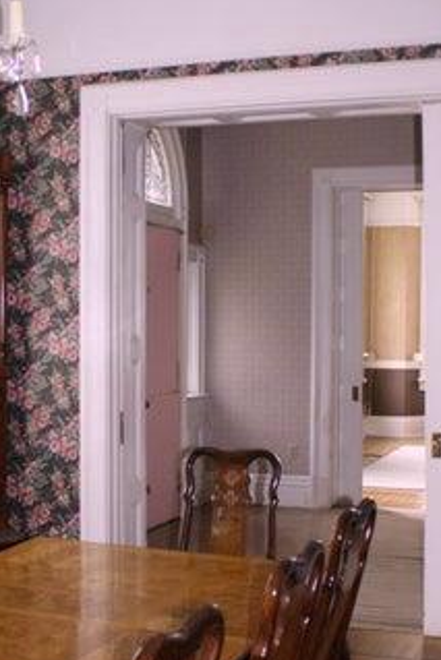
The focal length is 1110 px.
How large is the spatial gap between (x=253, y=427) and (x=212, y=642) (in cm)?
704

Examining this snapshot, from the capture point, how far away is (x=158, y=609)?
108 inches

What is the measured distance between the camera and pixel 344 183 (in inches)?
333

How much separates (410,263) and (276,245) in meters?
5.45

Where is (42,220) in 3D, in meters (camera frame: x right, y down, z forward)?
(-0.88, -0.54, 5.45)

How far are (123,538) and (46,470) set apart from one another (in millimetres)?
505

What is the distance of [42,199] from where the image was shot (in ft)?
17.9

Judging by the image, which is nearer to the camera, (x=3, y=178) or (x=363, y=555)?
(x=363, y=555)

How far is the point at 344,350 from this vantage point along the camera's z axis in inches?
335

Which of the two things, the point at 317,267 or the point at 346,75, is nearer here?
the point at 346,75

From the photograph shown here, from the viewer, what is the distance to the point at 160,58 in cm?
521

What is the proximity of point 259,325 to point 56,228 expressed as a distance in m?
3.51

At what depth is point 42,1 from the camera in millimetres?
5418

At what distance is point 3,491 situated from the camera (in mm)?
5362

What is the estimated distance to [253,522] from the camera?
7620 mm

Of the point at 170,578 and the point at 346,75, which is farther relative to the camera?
the point at 346,75

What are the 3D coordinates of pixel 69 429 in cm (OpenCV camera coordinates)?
(-74, 49, 540)

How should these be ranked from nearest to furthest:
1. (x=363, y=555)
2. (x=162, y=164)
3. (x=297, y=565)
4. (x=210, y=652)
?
(x=210, y=652)
(x=297, y=565)
(x=363, y=555)
(x=162, y=164)

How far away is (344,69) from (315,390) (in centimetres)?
380

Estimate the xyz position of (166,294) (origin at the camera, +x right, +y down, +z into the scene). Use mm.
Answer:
(-377, -245, 7765)

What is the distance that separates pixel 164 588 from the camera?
2.96m

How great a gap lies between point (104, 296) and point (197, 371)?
352 cm

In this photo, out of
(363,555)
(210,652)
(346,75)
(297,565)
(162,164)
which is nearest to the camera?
(210,652)
